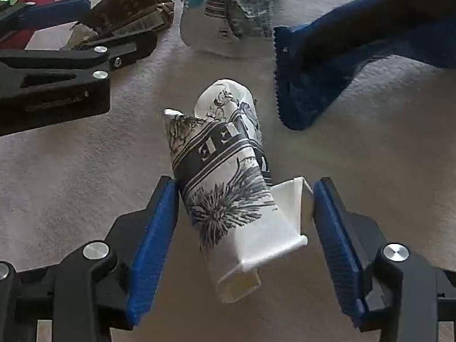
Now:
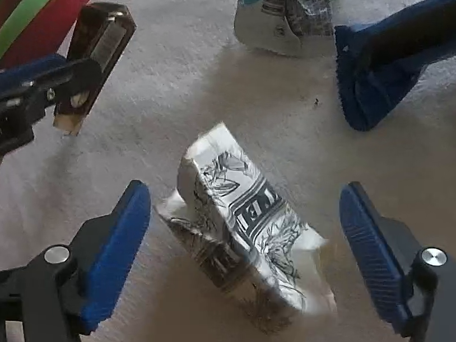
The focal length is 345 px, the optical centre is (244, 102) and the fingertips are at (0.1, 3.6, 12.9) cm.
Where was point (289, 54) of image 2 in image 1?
[232, 56]
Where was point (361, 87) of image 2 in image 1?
[295, 87]
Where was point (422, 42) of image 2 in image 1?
[356, 40]
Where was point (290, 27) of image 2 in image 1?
[231, 29]
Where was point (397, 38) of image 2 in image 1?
[330, 37]
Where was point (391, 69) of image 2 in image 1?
[324, 68]
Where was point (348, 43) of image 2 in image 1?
[287, 44]
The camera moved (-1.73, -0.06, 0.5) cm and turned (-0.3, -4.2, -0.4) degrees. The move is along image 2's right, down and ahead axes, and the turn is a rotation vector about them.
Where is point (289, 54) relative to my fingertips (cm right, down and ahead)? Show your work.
Match in image 1: (232, 56)
Lens distortion: small
With the camera's turn undone = (232, 56) rotated by (0.3, 4.2, 0.4) degrees = (258, 54)
Disparity in x = 258 - 289 = -31 px
Pixels from centre = 258 - 244 = 14 px
Depth = (focal length * move right - pixels from centre * move ahead) / disparity = (345 * (-1.73) - 14 * 0.5) / (-31) = (-596.85 - 7) / (-31) = -603.85 / (-31) = 19.5 cm
Right of the camera = (x - centre x) * depth / focal length = (289 - 244) * 19.5 / 345 = 2.5 cm
Down from the camera = (y - centre y) * depth / focal length = (54 - 102) * 19.5 / 345 = -2.7 cm
From the fingertips = (right, down, depth) - fingertips = (2.5, -2.7, 19.5) - (0.1, 3.6, 12.9) = (2.4, -6.3, 6.6) cm
If I closed now, would that point be between the fingertips? no
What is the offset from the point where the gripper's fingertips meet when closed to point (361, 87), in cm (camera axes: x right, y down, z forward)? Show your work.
Match in image 1: (295, 87)
Lens distortion: too large to triangulate
Depth ≈ 15.0 cm
Right of the camera ≈ 5.3 cm
Down from the camera ≈ -0.7 cm
From the fingertips = (right, down, depth) - fingertips = (5.3, -0.7, 15.0) - (0.1, 3.6, 12.9) = (5.2, -4.3, 2.1) cm
If I closed now, would that point be between the fingertips? no
